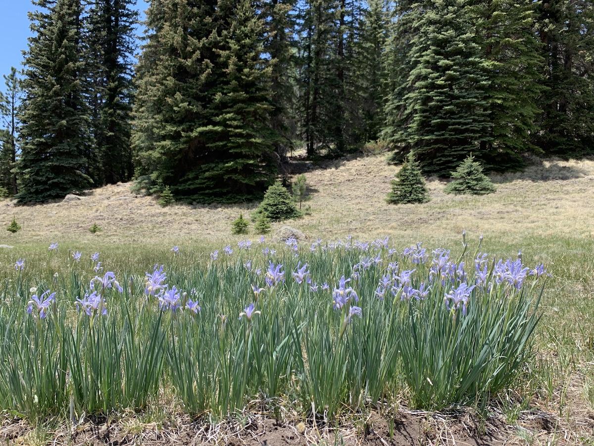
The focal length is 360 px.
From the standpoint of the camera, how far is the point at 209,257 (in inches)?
284

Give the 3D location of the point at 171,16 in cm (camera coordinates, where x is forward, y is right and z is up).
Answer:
(1853, -655, 1076)

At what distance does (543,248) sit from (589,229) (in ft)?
12.5

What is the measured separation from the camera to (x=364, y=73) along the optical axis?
30078 millimetres

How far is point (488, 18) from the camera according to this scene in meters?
20.0

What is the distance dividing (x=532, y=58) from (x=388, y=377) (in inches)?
924

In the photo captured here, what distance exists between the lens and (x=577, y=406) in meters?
2.09

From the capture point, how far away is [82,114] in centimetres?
2175

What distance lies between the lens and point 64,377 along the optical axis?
177 centimetres

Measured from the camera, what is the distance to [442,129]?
19.1 m

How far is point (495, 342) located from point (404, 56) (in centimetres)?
2466

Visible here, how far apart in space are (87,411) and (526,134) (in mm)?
23911

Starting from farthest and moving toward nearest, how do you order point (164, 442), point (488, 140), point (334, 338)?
point (488, 140)
point (334, 338)
point (164, 442)

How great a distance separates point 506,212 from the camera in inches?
535

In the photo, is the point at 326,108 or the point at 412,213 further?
the point at 326,108

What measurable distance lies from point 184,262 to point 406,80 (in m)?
20.3

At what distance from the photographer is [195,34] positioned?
1869 cm

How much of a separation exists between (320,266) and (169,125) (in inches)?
630

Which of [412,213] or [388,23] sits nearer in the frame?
[412,213]

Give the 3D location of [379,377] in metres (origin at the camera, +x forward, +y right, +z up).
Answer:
(1.87, 0.43, -0.81)

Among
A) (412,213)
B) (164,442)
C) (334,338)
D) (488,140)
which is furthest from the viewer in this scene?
(488,140)

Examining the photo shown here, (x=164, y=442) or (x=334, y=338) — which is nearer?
(x=164, y=442)

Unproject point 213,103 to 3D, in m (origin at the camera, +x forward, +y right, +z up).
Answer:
(17.81, -4.21, 6.00)
